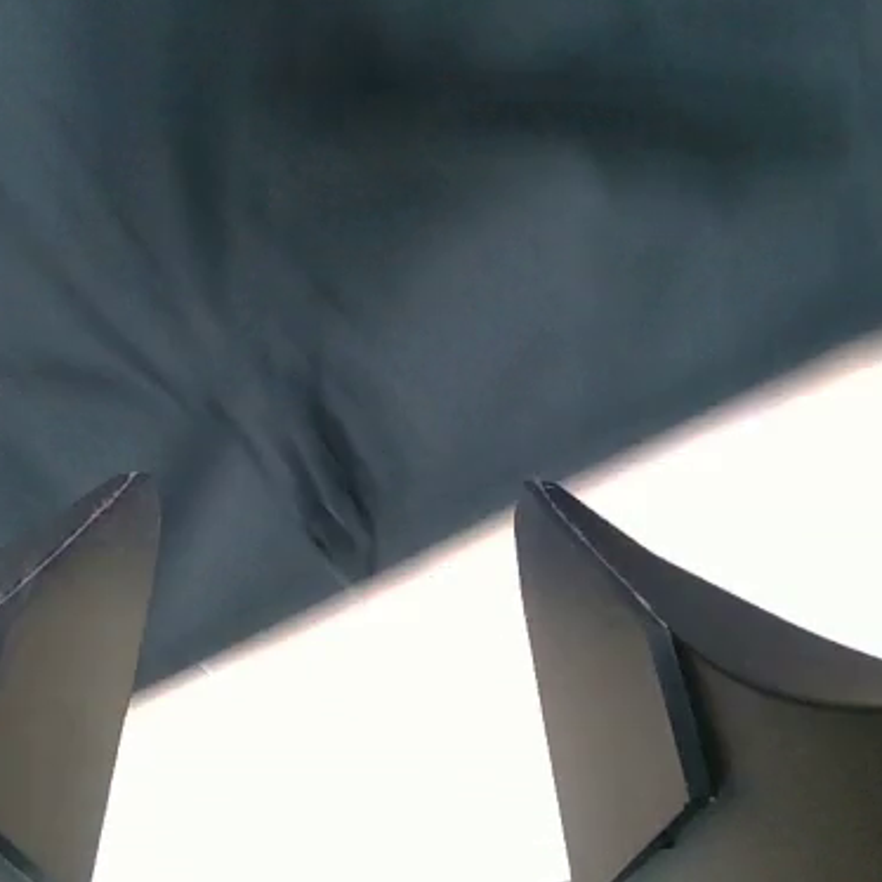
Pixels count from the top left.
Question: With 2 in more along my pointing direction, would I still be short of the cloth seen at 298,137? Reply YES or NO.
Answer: YES

